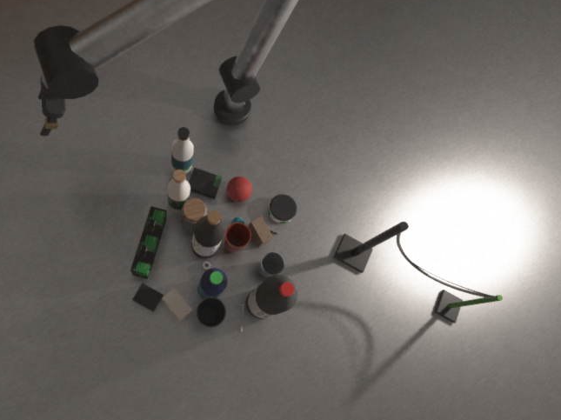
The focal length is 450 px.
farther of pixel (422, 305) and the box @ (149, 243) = pixel (422, 305)
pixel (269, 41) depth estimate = 109.9 cm
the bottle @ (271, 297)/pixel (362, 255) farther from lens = pixel (362, 255)
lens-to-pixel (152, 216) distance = 118.5 cm
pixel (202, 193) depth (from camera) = 131.5 cm
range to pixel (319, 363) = 126.4 cm
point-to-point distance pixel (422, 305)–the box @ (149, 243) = 83.4 cm
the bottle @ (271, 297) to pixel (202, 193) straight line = 43.9 cm
